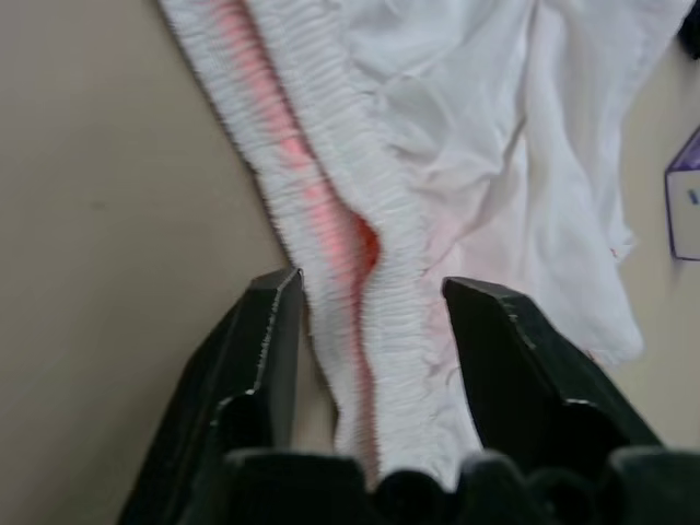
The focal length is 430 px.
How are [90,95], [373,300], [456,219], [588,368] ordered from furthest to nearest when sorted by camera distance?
1. [456,219]
2. [373,300]
3. [90,95]
4. [588,368]

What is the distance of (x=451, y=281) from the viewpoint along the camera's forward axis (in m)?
0.102

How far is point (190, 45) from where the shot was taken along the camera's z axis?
9.6 cm

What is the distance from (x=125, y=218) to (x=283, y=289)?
4.0 centimetres

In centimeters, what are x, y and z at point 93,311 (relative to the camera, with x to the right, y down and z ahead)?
(-5.3, 1.1, 9.0)

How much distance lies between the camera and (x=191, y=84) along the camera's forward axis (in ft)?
0.327

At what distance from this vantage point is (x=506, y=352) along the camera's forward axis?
7.2 cm

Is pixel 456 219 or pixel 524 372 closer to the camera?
pixel 524 372

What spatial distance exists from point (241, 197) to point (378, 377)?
0.064 metres

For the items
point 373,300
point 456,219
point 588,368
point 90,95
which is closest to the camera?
point 588,368

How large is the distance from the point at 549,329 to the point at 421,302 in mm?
63

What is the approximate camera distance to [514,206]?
182 mm

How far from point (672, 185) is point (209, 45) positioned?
406 mm

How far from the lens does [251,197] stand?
0.110 metres

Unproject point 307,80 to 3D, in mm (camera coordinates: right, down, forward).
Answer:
(-9, -44, 105)

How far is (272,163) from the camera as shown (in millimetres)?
107

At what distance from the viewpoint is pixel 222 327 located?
72 mm

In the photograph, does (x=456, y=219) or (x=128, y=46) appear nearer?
(x=128, y=46)

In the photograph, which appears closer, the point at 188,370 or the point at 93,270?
the point at 188,370

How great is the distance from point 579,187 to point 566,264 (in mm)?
37

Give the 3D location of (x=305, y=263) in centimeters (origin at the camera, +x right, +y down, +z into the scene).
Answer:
(-1.1, 0.1, 11.5)

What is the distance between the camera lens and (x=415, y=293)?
129 mm
